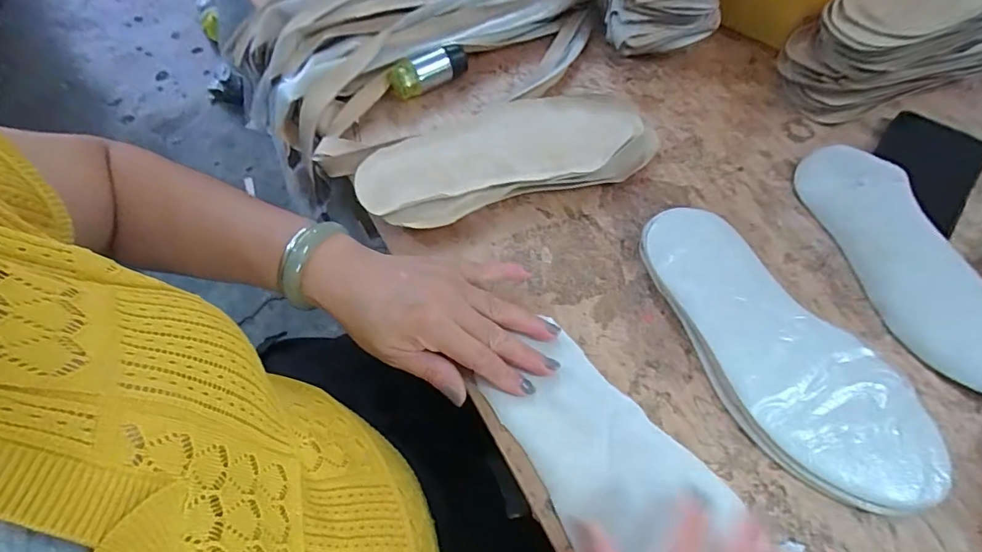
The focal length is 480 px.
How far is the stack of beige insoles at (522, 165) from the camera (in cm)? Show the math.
Edges: (355, 194), (644, 121)
True span ~ 26.7 cm
Span in pixels = sqrt((644 - 355)**2 + (194 - 121)**2) = 298 px
Distance = focal length * true span / span in pixels = 480 * 26.7 / 298 = 43.0 cm
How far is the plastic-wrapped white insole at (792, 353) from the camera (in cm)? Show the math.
Edges: (640, 233), (944, 500)
True span ~ 28.8 cm
Span in pixels = sqrt((944 - 640)**2 + (500 - 233)**2) = 405 px
Distance = focal length * true span / span in pixels = 480 * 28.8 / 405 = 34.1 cm
